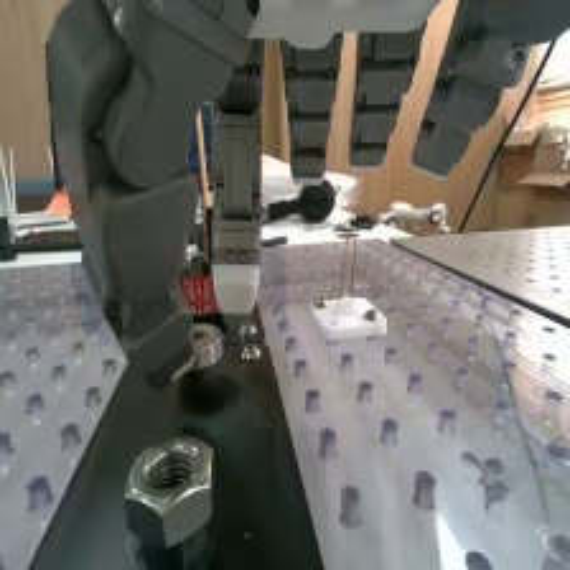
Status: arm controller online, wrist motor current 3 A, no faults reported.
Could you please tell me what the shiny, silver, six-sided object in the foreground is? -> It is a metal hex nut.
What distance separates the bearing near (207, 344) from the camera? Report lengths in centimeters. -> 14.0
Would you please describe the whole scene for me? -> A dark grey robotic hand with several jointed fingers reaches over a workbench. Below it, a black strip holding metal parts runs between clear sheets covering a surface with a pattern of dark spots. A small white block, other equipment and wooden panelling can be seen further back.
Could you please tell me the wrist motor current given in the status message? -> 3 A
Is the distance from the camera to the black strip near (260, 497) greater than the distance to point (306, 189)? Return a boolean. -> false
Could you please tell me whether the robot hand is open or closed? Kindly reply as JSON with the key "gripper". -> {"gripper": "open"}
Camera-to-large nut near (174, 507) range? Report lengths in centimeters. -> 7.3
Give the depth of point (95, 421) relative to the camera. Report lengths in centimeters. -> 14.3
